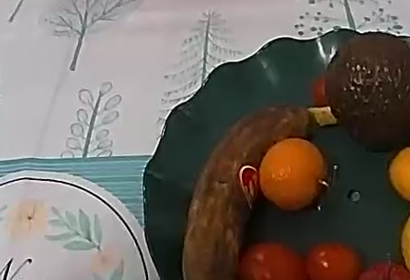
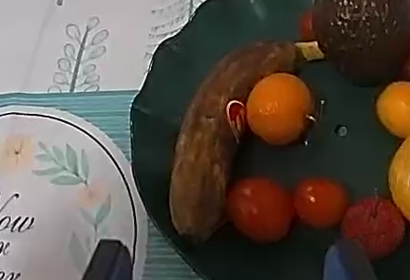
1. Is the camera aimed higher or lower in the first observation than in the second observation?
Higher
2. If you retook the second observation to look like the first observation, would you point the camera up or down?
Up
